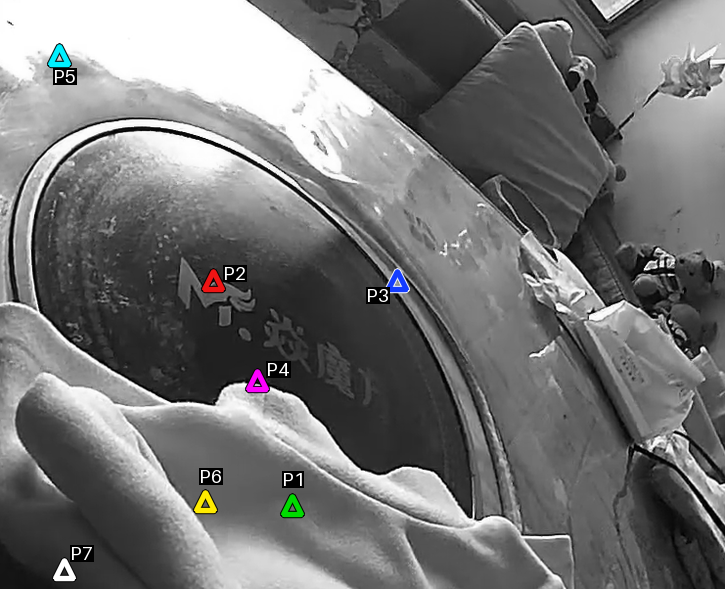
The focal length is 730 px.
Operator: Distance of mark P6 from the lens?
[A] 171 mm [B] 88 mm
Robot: [A] 171 mm
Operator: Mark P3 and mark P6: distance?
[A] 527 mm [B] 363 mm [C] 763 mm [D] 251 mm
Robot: [D] 251 mm
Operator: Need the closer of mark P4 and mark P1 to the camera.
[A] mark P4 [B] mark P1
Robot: [B] mark P1
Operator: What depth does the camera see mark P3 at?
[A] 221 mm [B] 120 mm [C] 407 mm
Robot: [C] 407 mm
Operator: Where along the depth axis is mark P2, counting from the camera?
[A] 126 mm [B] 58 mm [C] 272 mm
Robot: [C] 272 mm
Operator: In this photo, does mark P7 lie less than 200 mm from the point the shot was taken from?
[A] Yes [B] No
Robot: [A] Yes
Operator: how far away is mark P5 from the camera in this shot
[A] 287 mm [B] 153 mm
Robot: [A] 287 mm
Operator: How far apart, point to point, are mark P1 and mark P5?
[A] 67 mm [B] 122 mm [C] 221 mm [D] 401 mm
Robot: [C] 221 mm
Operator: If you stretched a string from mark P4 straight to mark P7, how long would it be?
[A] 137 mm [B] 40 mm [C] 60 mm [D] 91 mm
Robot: [A] 137 mm
